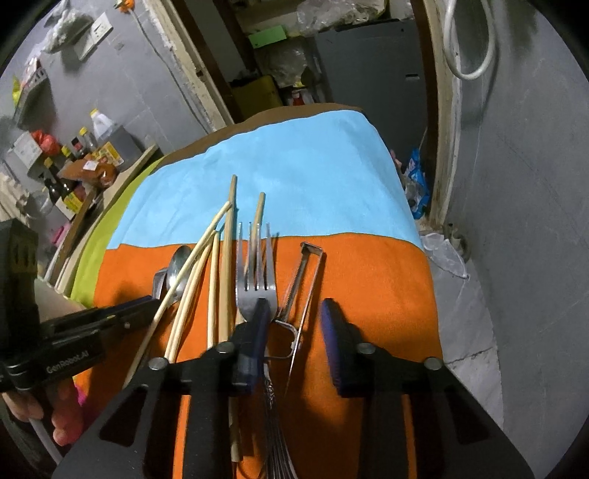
farther of pixel (475, 312) and pixel (424, 233)	Pixel (424, 233)
pixel of the fork	(256, 273)
